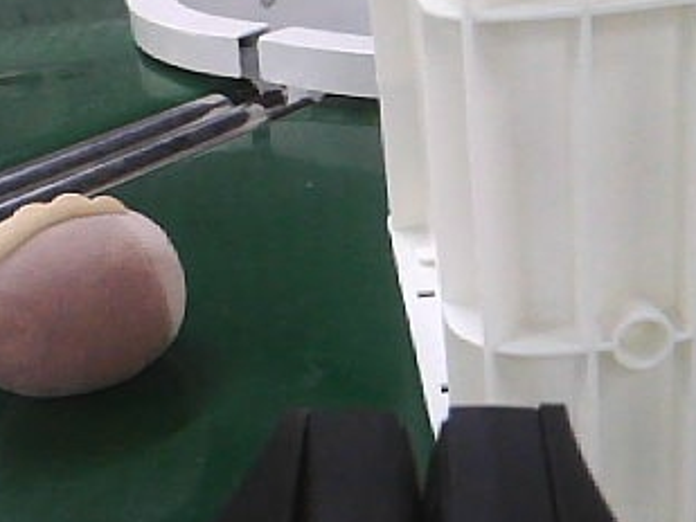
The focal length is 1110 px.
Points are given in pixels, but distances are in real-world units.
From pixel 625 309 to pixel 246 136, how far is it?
1.566 ft

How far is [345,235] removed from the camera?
1.866 ft

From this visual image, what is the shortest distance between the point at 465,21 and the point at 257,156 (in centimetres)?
44.6

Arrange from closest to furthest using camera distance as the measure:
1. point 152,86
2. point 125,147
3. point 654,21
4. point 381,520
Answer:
point 381,520 → point 654,21 → point 125,147 → point 152,86

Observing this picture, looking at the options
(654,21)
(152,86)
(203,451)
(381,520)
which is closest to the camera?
(381,520)

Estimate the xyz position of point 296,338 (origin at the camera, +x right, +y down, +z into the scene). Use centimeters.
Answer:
(-2.2, 3.3, 47.7)

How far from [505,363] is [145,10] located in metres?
0.696

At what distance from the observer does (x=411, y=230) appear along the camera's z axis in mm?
523

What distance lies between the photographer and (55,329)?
1.367 feet

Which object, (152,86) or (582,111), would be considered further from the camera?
(152,86)

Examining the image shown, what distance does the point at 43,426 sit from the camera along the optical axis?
43.6 centimetres

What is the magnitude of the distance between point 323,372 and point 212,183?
23.0 cm

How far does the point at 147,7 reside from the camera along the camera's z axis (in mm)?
921

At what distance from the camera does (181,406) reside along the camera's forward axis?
43.9 cm

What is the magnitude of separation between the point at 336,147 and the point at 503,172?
424 mm

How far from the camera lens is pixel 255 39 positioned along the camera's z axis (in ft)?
2.657

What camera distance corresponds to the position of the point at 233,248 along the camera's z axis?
0.569 meters

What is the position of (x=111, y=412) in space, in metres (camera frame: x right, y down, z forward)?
(-0.091, 0.058, 0.440)

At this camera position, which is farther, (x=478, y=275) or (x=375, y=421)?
(x=478, y=275)

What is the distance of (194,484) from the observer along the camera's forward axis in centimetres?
38.8

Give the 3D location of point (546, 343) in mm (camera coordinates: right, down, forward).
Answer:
(51, 21, 283)

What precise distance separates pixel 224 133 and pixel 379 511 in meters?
0.670

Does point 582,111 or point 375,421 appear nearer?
point 375,421
